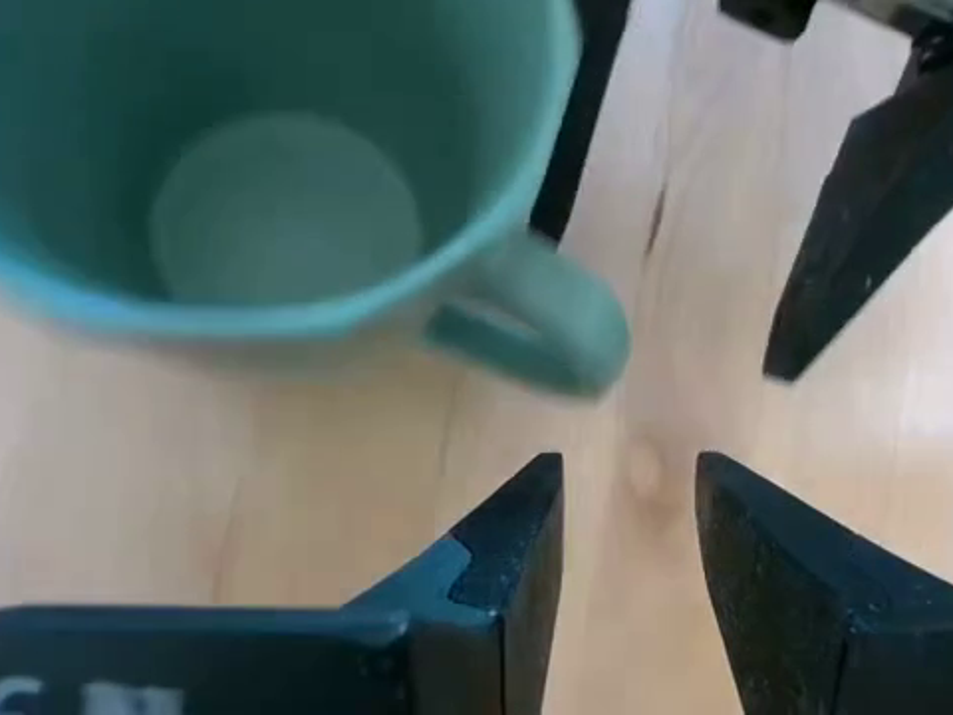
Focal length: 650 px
Along the approach vector, what's the offset from the TCP to the green mug? A rough figure will do. Tell me briefly.

Roughly 75 millimeters.

Compute the depth of the handle at pixel 572,316 in camera coordinates. A rough figure will do. Answer in a sentence.

I'd estimate 108 millimeters.

Does the end effector need a leftward or rightward shift to align with the green mug? Tell me briefly.

Left for the green mug.

For pointing straight at the handle at pixel 572,316, is the needed shift up or down in the camera frame? Tell me briefly.

Up in the wrist-cam view.

tell me up or down in the wrist image to point at the green mug
Tell me briefly.

Direction: up.

